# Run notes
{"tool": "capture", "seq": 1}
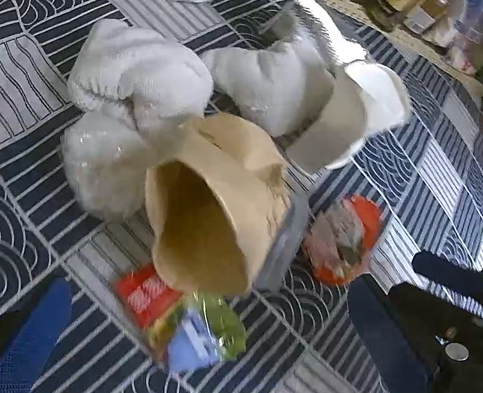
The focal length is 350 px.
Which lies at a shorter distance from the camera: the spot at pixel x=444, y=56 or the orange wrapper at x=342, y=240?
The orange wrapper at x=342, y=240

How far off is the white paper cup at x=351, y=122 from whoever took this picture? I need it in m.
0.206 m

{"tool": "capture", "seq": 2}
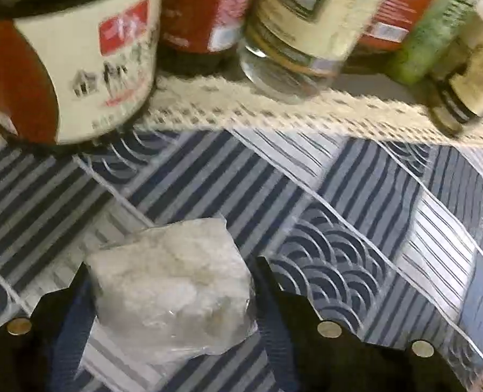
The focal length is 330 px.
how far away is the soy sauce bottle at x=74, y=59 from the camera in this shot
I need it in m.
0.100 m

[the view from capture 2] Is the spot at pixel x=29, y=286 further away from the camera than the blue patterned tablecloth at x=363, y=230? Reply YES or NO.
NO

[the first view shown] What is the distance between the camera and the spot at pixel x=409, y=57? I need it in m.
0.406 m

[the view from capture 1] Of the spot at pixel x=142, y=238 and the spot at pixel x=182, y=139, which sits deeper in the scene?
The spot at pixel x=142, y=238

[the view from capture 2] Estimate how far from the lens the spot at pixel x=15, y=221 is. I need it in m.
0.139 m

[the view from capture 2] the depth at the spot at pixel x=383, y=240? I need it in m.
0.198 m

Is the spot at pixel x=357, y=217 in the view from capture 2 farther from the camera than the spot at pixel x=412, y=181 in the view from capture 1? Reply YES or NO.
NO

